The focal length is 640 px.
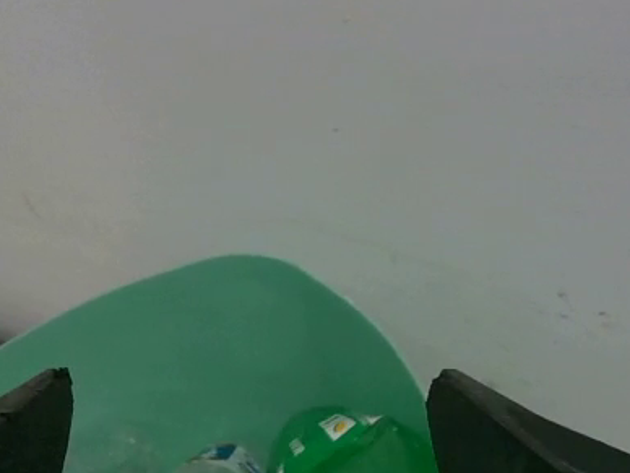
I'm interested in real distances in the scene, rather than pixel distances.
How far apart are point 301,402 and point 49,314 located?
0.397 metres

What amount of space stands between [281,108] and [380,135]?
2.15 inches

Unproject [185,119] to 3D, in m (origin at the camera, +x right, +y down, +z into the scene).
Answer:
(-0.075, -0.067, 0.372)

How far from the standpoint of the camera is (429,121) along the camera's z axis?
0.296m

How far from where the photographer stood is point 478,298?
13.52 inches

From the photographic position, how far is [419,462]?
0.744 ft

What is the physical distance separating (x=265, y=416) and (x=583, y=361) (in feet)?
0.577

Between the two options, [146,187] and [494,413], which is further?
[146,187]

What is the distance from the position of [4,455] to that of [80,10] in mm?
320

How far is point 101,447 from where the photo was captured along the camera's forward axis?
0.346 m

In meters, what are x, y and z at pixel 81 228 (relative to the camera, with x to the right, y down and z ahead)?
(-0.189, -0.007, 0.507)

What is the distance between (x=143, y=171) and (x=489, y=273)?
9.03 inches

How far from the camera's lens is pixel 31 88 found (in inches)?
16.92

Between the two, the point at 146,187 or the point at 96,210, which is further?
the point at 96,210

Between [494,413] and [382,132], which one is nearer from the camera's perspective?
[494,413]

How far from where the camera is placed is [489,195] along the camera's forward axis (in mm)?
304

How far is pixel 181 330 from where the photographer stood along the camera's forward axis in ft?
1.113

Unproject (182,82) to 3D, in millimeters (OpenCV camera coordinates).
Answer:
(-74, -85, 357)

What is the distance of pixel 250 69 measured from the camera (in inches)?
12.91

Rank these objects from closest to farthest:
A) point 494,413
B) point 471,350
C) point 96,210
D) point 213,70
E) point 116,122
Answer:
1. point 494,413
2. point 213,70
3. point 471,350
4. point 116,122
5. point 96,210

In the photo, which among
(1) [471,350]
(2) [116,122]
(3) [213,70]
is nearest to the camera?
(3) [213,70]

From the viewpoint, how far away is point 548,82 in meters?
0.261

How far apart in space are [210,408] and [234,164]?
0.472ft
